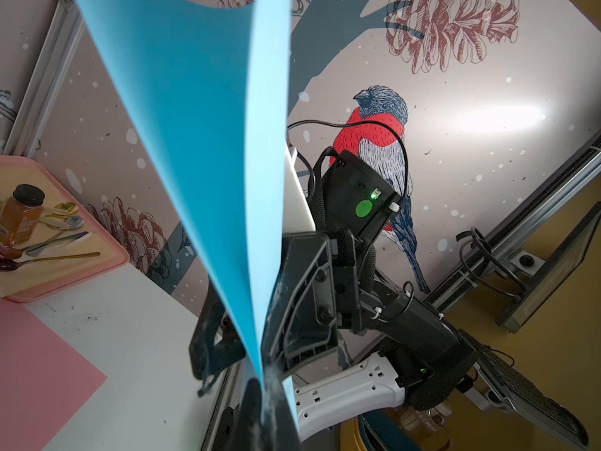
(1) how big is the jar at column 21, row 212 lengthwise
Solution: Along its longest axis, the jar at column 21, row 212 measures 0.113 m.
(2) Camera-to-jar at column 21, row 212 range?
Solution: The jar at column 21, row 212 lies at roughly 0.490 m from the camera.
